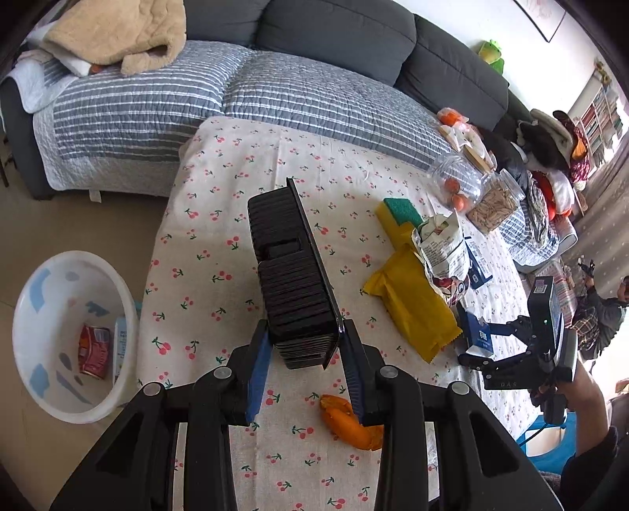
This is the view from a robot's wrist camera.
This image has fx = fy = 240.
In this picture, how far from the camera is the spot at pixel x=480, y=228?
It's about 0.442 m away.

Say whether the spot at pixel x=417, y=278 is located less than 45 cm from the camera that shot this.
yes

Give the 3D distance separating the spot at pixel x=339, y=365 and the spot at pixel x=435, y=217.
About 0.205 m, straight-line.

